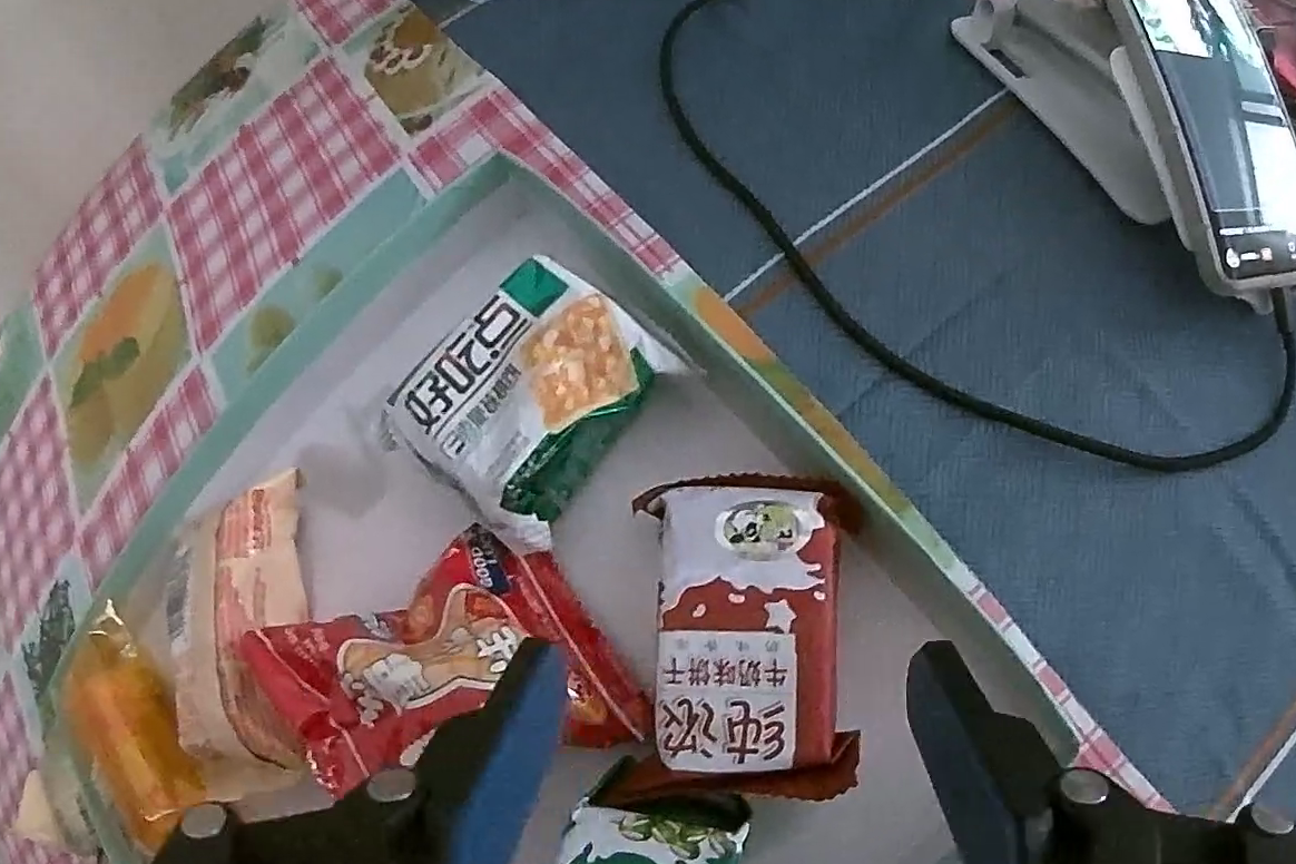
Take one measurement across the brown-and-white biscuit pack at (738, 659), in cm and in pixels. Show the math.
Physical span ≈ 7.3 cm
Endpoints: (736, 791), (743, 474)
Apparent span = √((743 - 736)² + (791 - 474)²) = 317 px
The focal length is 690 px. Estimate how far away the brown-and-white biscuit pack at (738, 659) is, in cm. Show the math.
Depth = focal length · physical span / apparent span = 690 · 7.3 / 317 = 15.9 cm
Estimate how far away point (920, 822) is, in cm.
15.3
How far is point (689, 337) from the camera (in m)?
0.171
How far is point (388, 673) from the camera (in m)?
0.132
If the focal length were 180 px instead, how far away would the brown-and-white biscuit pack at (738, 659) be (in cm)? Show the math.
Depth = focal length · physical span / apparent span = 180 · 7.3 / 317 = 4.1 cm
